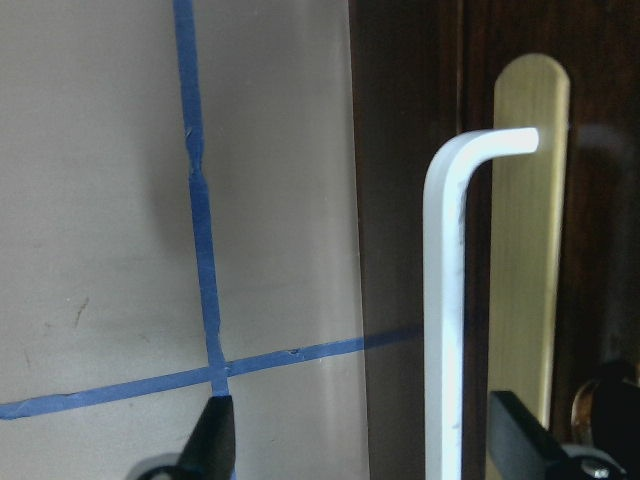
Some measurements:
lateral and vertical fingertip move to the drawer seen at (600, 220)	Right by 0.064m; up by 0.067m.
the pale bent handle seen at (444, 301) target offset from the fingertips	Right by 0.025m; up by 0.041m; back by 0.015m.
